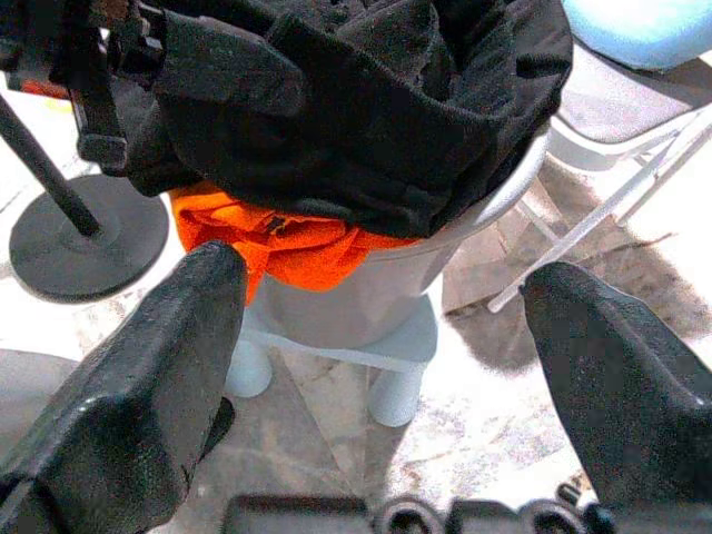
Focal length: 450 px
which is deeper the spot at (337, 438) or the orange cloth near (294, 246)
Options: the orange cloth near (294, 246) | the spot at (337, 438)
the spot at (337, 438)
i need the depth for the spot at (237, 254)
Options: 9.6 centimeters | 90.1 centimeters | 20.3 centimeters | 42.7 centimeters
9.6 centimeters
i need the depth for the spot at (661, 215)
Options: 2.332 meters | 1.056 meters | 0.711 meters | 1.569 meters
1.056 meters
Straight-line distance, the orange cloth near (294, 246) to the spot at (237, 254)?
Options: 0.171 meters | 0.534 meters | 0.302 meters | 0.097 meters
0.171 meters
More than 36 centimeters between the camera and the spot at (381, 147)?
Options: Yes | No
No
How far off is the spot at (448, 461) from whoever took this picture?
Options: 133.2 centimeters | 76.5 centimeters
76.5 centimeters
